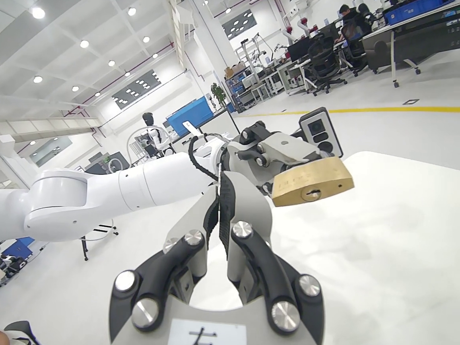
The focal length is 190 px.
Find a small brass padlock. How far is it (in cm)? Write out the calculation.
Pixel: (321, 179)
Endpoints: (304, 164), (316, 200)
Span in pixels = √((316 − 304)² + (200 − 164)²) = 38 px
Real span ≈ 2.3 cm
Distance from the camera = focal length × real span / span in pixels = 190 × 2.3 / 38 = 11.5 cm
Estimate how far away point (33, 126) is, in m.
4.719
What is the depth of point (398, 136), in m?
1.461
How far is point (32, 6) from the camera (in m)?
2.412
